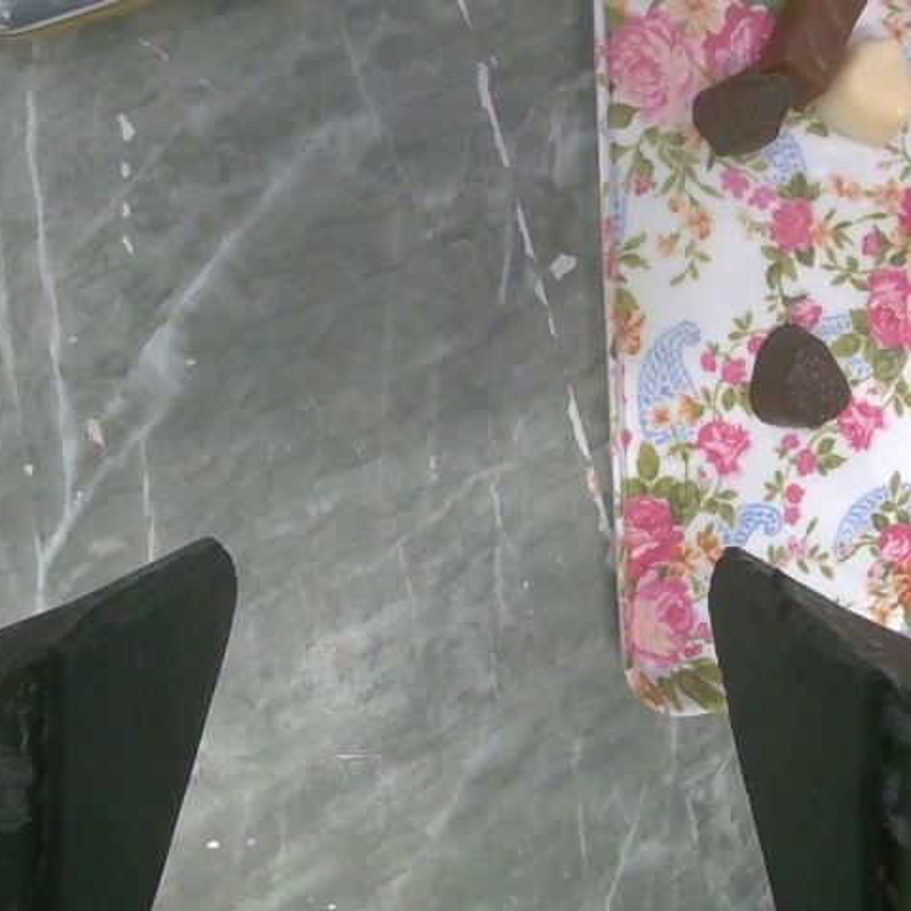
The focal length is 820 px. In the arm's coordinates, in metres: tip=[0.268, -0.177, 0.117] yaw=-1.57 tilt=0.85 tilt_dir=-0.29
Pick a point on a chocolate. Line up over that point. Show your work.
Chocolate: at (796, 384)
Going straight down, the gripper lands at: (376, 488)
Error right in the image ≈ 0.130 m
Error up in the image ≈ 0.033 m
Image right, in the arm's axes = (cos(yaw), sin(yaw)) = (cos(-1.57), sin(-1.57)) = (0.001, -1.000)
Image up, in the arm's axes = (-sin(yaw), cos(yaw)) = (1.000, 0.001)
Move = error right * image right + error up * image up = 0.130 * (0.001, -1.000) + 0.033 * (1.000, 0.001) = (0.033, -0.130) m
New position = tip + move = (0.268, -0.177) + (0.033, -0.130) = (0.301, -0.307) m
Distance to move = sqrt(0.033^2 + (-0.130)^2) = 0.134 m
Already lined up (within 0.02 m)? 0.134 >= 0.02, so no
